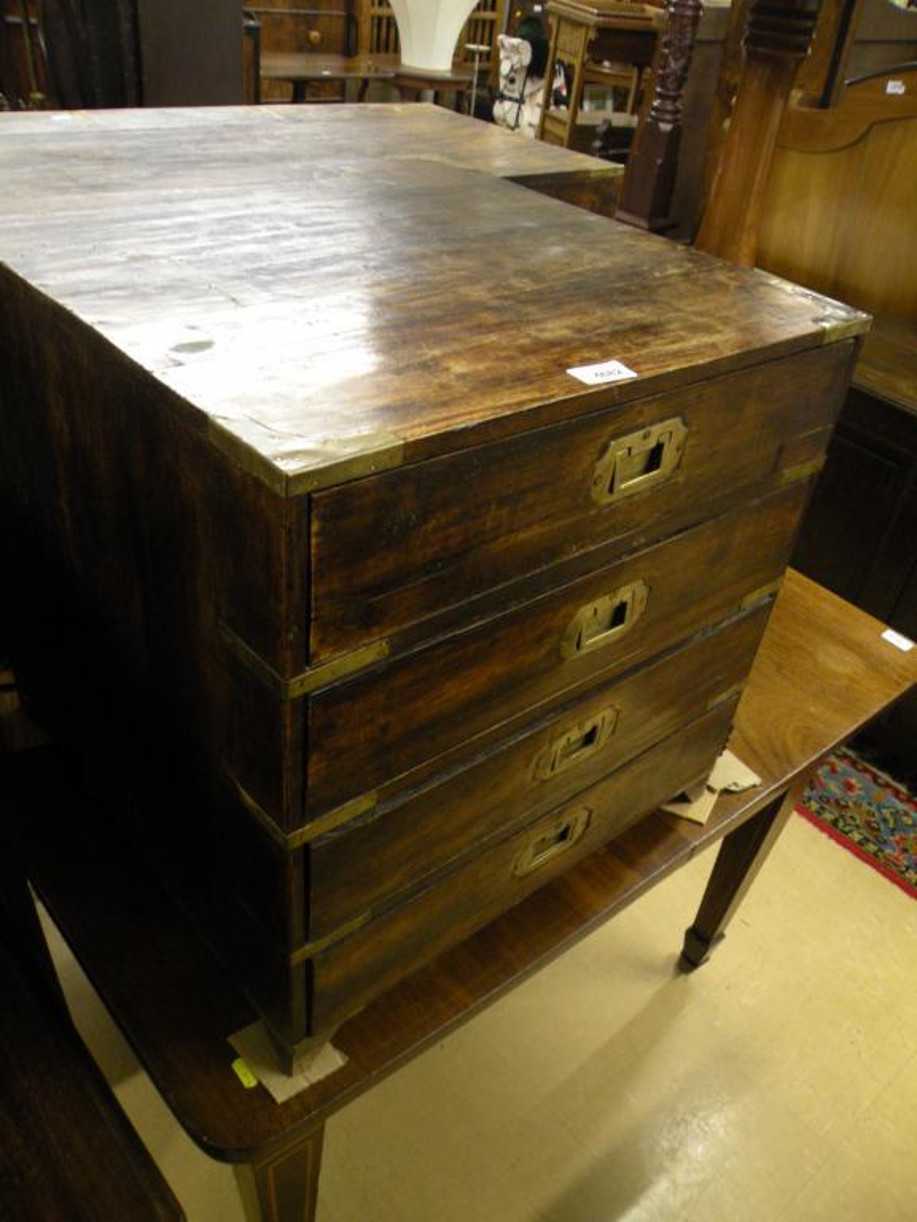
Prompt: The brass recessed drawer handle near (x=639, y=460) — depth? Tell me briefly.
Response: Approximately 1.06 metres.

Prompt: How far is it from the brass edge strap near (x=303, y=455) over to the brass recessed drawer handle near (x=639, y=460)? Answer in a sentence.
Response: That's roughly 0.30 metres.

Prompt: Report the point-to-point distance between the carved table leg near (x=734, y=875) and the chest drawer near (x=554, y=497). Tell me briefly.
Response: Around 0.90 metres.

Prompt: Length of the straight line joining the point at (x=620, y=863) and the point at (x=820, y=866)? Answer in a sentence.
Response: They're about 0.82 metres apart.

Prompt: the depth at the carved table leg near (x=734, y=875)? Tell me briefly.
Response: Roughly 1.77 metres from the viewpoint.

